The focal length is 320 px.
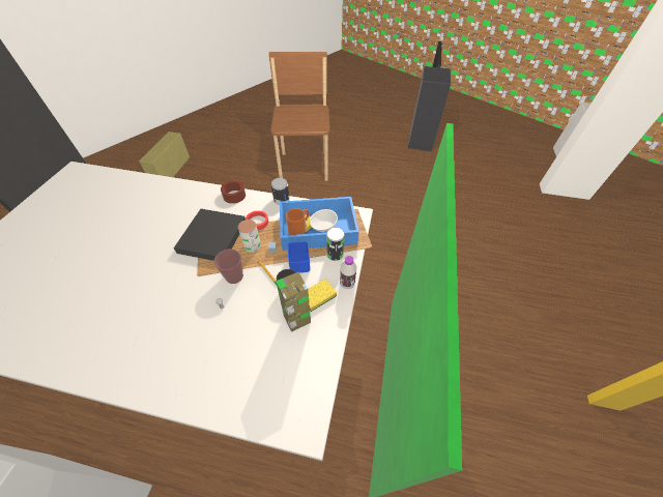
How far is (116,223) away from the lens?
1.364m

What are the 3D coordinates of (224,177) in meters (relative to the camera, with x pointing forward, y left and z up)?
(2.770, 0.915, 0.606)

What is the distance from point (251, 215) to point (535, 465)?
1.710 meters

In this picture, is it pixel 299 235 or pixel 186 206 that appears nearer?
pixel 299 235

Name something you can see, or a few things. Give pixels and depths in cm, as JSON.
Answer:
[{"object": "box", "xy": [209, 234], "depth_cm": 127.7}, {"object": "cup", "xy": [229, 262], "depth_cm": 118.1}, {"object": "bin", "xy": [298, 256], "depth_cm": 125.4}, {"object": "sponge", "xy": [320, 294], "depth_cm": 112.2}]

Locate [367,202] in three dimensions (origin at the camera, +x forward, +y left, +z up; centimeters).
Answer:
(258.9, -28.5, 36.8)

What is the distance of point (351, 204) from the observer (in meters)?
1.335

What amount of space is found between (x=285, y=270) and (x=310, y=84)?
193.3cm

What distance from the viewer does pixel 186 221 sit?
137.5 cm

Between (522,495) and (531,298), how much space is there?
3.527ft

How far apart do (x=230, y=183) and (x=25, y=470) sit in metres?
1.119

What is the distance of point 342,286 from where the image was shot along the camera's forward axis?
1168mm

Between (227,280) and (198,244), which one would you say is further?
(198,244)

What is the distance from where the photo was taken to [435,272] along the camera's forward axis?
0.825 metres

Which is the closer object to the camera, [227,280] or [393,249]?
[227,280]

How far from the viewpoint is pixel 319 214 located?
4.392 feet

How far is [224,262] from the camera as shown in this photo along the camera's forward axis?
1166 millimetres

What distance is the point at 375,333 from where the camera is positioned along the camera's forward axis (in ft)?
6.193
